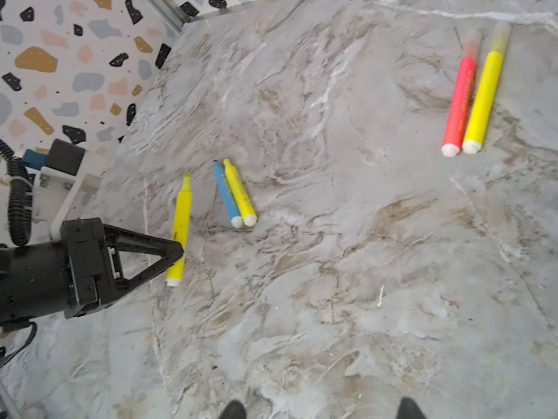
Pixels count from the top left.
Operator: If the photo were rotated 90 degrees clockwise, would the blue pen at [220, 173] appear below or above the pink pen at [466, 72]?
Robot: above
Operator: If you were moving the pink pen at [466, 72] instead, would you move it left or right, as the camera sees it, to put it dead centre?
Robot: left
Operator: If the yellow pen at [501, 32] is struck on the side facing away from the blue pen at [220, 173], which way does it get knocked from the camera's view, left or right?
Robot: left
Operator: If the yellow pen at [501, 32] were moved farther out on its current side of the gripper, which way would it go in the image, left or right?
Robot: right
